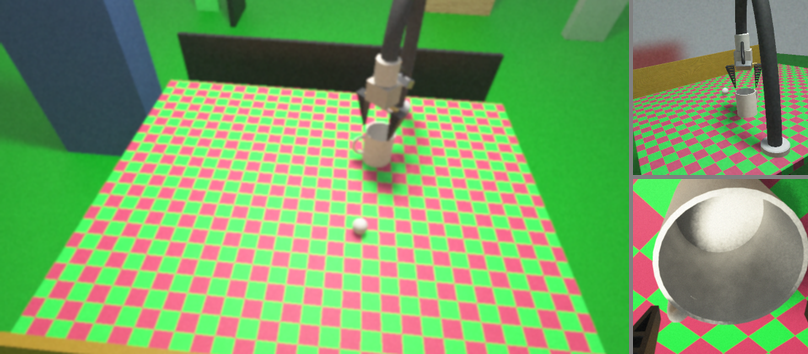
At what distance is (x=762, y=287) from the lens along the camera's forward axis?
0.18m

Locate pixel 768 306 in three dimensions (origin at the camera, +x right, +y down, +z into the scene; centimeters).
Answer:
(3.1, 2.6, 16.0)

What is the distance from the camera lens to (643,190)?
8.44 inches

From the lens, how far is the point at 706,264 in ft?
0.72

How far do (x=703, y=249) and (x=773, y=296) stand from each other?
0.10m

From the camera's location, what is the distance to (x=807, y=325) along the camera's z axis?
314 mm

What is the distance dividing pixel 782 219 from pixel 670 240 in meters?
0.08

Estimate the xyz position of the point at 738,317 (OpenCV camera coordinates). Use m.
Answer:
(0.012, 0.034, 0.163)

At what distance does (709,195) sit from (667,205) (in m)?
0.12

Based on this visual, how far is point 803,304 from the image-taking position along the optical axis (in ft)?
0.97

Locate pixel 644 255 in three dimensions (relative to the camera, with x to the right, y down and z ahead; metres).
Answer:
(-0.078, -0.011, 0.247)

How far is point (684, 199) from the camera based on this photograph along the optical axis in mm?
126

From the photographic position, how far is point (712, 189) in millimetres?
119

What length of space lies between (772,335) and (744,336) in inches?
1.49

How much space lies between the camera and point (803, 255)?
0.14m

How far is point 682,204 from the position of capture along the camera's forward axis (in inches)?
4.76
